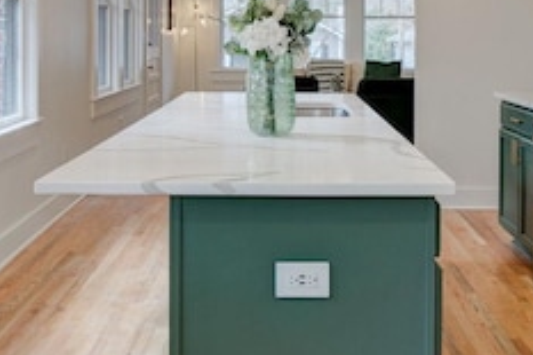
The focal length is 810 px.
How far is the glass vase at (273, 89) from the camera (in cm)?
271.3
